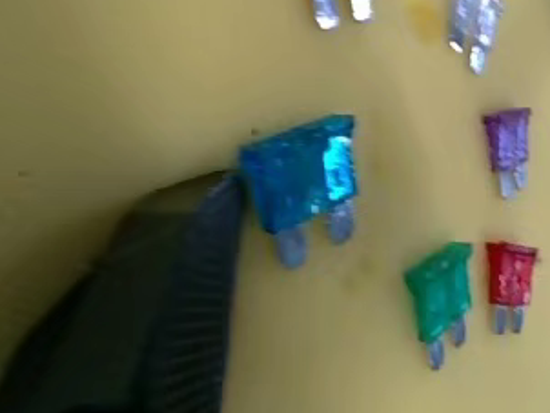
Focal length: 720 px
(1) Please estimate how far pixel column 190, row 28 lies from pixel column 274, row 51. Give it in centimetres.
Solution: 1.5cm.
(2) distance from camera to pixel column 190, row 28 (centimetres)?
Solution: 8.8cm.
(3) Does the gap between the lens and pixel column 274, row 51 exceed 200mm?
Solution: No.
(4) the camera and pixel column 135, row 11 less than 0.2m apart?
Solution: Yes.
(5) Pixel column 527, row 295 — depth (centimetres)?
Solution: 15.4cm.
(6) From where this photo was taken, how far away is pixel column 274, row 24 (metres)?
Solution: 0.099m.
